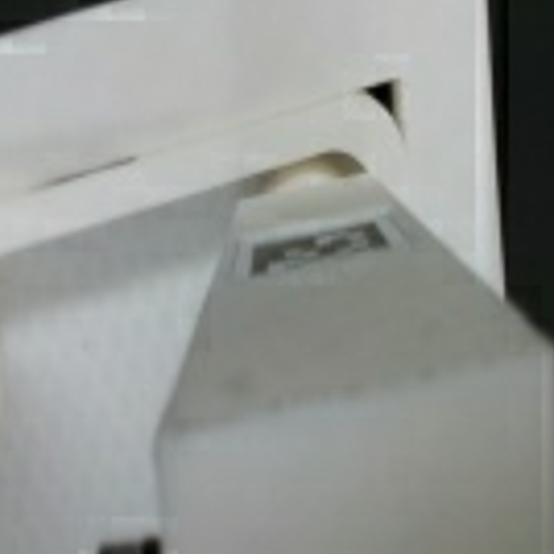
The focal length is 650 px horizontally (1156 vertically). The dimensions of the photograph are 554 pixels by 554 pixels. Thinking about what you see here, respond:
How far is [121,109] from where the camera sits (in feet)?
0.496

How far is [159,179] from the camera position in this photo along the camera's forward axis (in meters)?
0.154

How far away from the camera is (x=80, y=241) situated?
0.595 ft

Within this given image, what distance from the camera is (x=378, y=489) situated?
62 millimetres

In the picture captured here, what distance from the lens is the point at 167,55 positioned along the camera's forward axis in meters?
0.149

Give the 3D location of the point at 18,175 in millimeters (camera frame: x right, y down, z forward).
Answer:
(-59, -13, 154)

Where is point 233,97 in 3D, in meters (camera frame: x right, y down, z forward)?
(-0.010, -0.023, 0.149)

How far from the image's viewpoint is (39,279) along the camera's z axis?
0.183 metres

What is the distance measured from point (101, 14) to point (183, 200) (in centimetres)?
4.0

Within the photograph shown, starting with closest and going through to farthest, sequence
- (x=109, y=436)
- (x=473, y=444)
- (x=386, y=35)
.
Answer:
1. (x=473, y=444)
2. (x=386, y=35)
3. (x=109, y=436)

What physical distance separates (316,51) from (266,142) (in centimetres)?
1.6

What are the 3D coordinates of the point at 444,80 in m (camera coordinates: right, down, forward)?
(0.038, -0.025, 0.145)

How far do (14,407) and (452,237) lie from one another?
0.123 m

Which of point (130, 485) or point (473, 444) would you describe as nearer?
point (473, 444)

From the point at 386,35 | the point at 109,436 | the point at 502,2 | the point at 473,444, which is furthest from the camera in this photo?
the point at 109,436

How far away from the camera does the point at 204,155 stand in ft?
0.498

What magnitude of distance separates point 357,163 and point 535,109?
2.15 inches

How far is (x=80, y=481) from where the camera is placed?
192 millimetres

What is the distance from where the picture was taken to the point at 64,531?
0.194 meters

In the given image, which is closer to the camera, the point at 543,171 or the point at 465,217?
the point at 465,217

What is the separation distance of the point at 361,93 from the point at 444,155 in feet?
0.067

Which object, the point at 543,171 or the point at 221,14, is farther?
the point at 543,171
